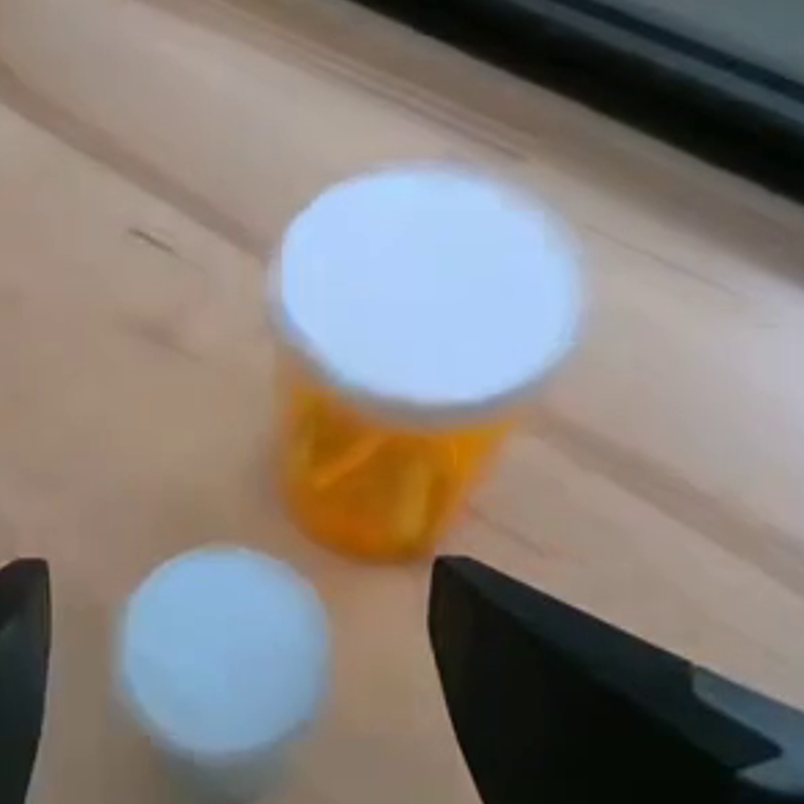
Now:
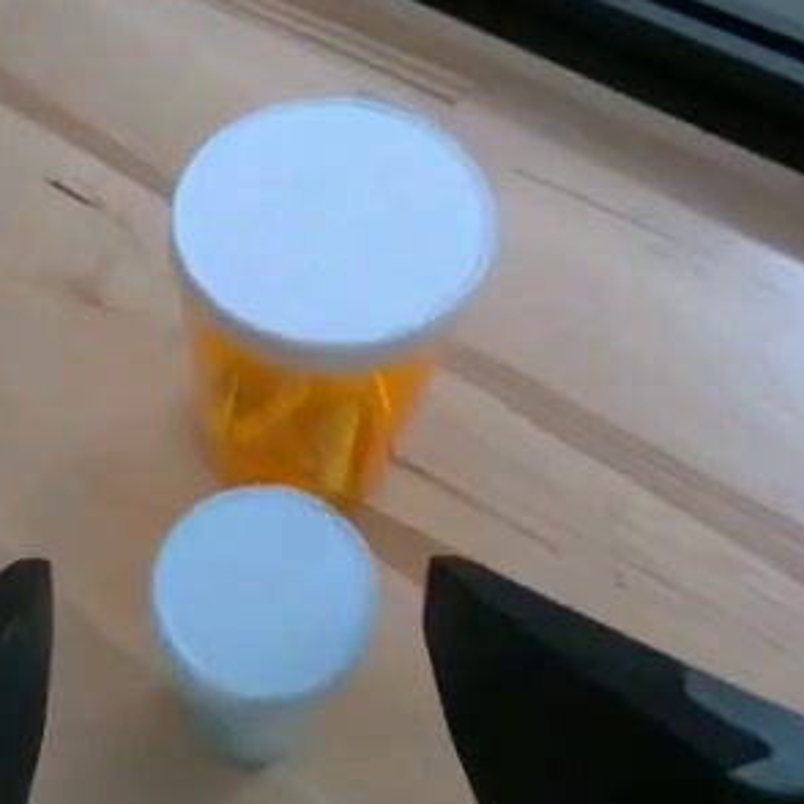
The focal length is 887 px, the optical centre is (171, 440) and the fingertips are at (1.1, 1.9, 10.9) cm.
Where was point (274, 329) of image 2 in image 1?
[362, 384]
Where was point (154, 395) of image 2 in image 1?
[231, 433]
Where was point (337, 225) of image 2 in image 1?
[430, 289]
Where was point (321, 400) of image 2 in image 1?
[398, 453]
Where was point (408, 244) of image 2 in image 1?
[497, 310]
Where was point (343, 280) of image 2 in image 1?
[432, 341]
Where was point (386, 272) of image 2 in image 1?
[474, 335]
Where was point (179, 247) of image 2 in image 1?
[283, 307]
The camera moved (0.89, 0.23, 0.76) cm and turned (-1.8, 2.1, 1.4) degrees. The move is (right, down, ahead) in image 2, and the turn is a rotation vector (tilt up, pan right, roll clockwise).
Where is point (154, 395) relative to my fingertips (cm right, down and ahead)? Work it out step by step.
Match in image 1: (231, 433)
Lens distortion: small
Corrected for the turn = (231, 433) rotated by (1.8, -2.1, -1.4) degrees = (198, 404)
Shift in x = 198 - 154 = 44 px
Pixels from centre = 198 - 171 = 27 px
Depth = (focal length · move right - pixels from centre · move ahead) / shift = (887 · 0.89 - 27 · 0.76) / 44 = (789.43 - 20.52) / 44 = 768.91 / 44 = 17.5 cm
Right of the camera = (x - centre x) · depth / focal length = (154 - 171) · 17.5 / 887 = -0.3 cm
Down from the camera = (y - centre y) · depth / focal length = (395 - 440) · 17.5 / 887 = -0.9 cm
From the fingertips = (right, down, depth) - fingertips = (-0.3, -0.9, 17.5) - (1.1, 1.9, 10.9) = (-1.4, -2.8, 6.6) cm
Is that point where the fingertips would close? no
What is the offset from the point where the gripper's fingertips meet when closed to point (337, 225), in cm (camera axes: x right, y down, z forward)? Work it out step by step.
Match in image 1: (430, 289)
Lens distortion: small
Corrected for the turn = (430, 289) rotated by (1.8, -2.1, -1.4) degrees = (392, 256)
Shift in x = 392 - 337 = 55 px
Pixels from centre = 392 - 171 = 221 px
Depth = (focal length · move right - pixels from centre · move ahead) / shift = (887 · 0.89 - 221 · 0.76) / 55 = (789.43 - 167.96) / 55 = 621.47 / 55 = 11.3 cm
Right of the camera = (x - centre x) · depth / focal length = (337 - 171) · 11.3 / 887 = 2.1 cm
Down from the camera = (y - centre y) · depth / focal length = (225 - 440) · 11.3 / 887 = -2.7 cm
From the fingertips = (right, down, depth) - fingertips = (2.1, -2.7, 11.3) - (1.1, 1.9, 10.9) = (1.0, -4.6, 0.4) cm
Is that point where the fingertips would close? no
